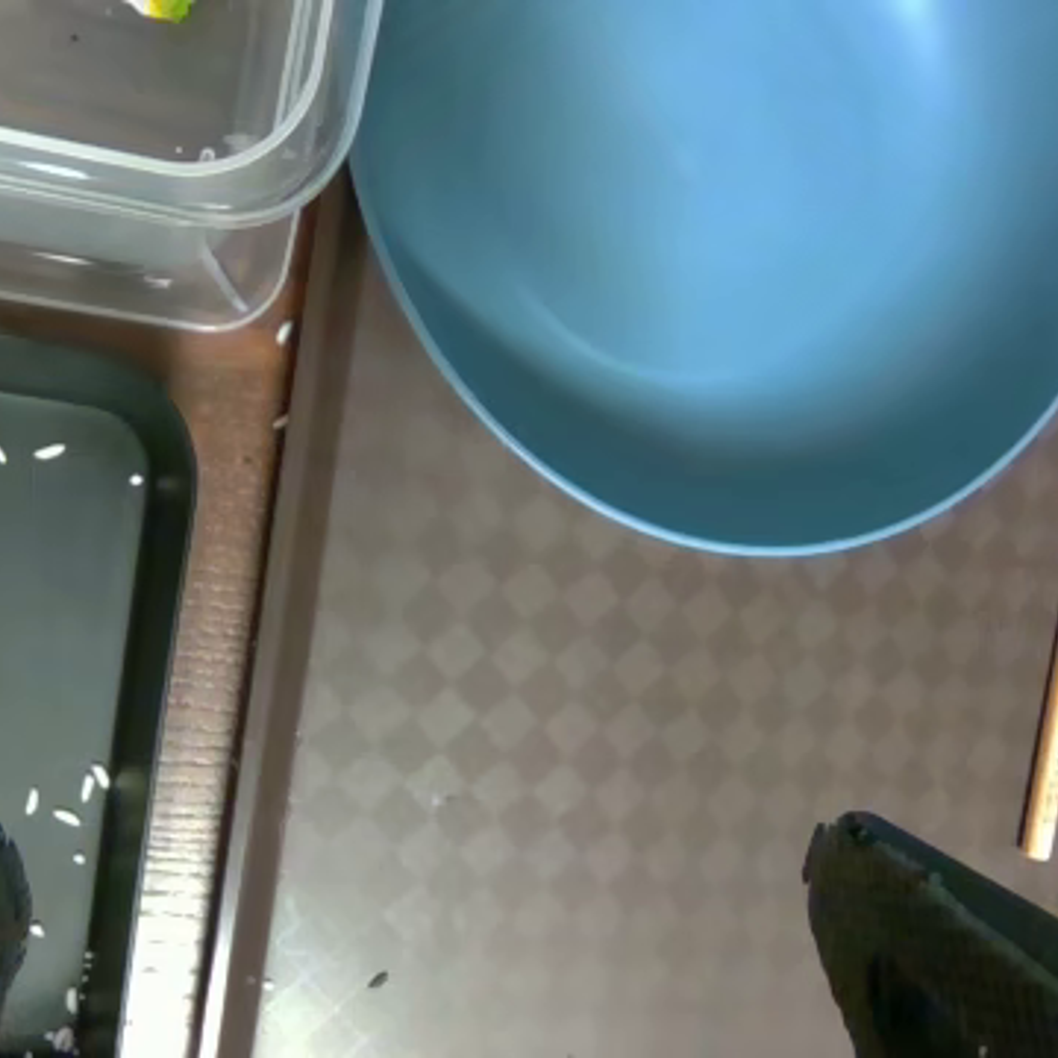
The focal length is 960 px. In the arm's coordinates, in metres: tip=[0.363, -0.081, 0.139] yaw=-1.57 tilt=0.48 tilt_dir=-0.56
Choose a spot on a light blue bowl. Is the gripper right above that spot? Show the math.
Light blue bowl: pixel (750, 218)
Going straight down, the gripper lands at: (246, 635)
Offset right in the picture ≈ 0.136 m
Offset up in the picture ≈ 0.112 m
Picture right, in the arm's axes = (cos(yaw), sin(yaw)) = (cos(-1.57), sin(-1.57)) = (0.001, -1.000)
Picture up, in the arm's axes = (-sin(yaw), cos(yaw)) = (1.000, 0.001)
Move = offset right * picture right + offset up * picture up = 0.136 * (0.001, -1.000) + 0.112 * (1.000, 0.001) = (0.112, -0.136) m
New position = tip + move = (0.363, -0.081) + (0.112, -0.136) = (0.475, -0.217) m
Distance to move = sqrt(0.112^2 + (-0.136)^2) = 0.176 m
Lined up (within 0.02 m)? 0.176 >= 0.02, so no
